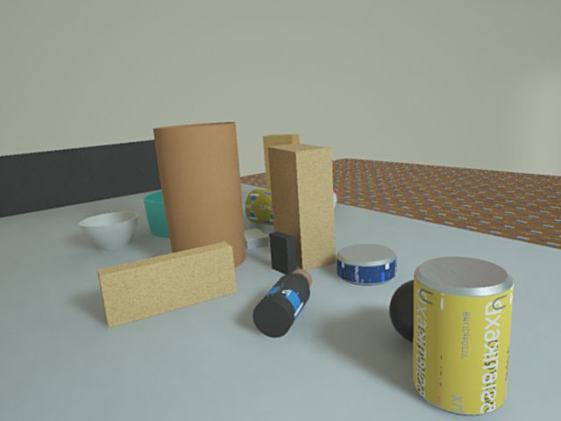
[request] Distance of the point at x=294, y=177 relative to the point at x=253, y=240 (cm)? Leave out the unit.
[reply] 18.6
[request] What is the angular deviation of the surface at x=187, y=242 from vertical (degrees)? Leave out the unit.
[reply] 2
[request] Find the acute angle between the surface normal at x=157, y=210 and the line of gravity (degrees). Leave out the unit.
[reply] 89
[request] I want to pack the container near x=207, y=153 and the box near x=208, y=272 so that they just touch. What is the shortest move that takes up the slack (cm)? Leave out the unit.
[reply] 5.7
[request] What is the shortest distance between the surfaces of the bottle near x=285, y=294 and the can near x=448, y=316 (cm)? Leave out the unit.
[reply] 13.4
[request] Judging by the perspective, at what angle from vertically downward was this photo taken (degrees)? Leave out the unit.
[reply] 76
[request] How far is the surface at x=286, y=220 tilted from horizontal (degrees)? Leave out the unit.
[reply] 90
